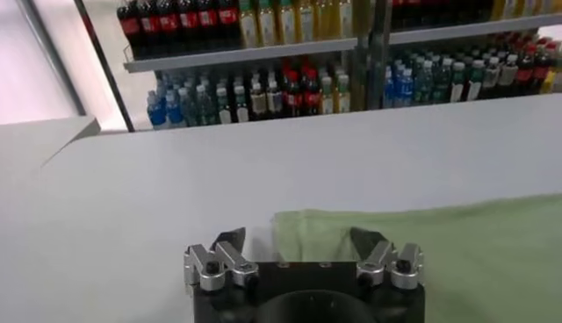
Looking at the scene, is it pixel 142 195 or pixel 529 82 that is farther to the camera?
pixel 529 82

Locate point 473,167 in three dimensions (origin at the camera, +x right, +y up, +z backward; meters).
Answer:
(0.193, -0.001, -0.288)

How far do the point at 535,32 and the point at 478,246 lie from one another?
169.6 centimetres

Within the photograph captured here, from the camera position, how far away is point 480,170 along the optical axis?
282 millimetres

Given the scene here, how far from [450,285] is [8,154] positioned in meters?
0.530

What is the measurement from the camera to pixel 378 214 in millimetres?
245

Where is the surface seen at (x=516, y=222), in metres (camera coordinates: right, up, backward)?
(0.185, -0.044, -0.225)

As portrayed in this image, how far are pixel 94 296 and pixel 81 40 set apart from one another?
2.013 meters

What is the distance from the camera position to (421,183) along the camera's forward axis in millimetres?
274

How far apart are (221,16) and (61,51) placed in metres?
1.302

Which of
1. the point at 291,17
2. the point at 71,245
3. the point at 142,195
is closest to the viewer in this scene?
the point at 71,245

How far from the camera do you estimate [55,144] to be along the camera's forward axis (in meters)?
0.401

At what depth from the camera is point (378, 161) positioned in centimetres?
30.9

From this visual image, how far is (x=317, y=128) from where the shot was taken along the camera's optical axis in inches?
14.73

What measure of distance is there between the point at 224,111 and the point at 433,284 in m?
1.117

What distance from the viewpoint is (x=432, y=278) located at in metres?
0.195

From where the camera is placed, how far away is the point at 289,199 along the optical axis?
0.273 m

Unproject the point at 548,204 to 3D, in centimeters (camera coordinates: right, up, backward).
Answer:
(22.2, -3.1, -23.8)

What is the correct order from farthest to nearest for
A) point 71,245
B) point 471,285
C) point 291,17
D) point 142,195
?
point 291,17, point 142,195, point 71,245, point 471,285

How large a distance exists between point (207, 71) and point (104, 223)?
119.7 cm

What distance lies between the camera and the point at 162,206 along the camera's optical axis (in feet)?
0.913

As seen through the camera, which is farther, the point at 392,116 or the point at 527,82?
the point at 527,82

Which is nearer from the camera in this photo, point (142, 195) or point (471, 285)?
point (471, 285)
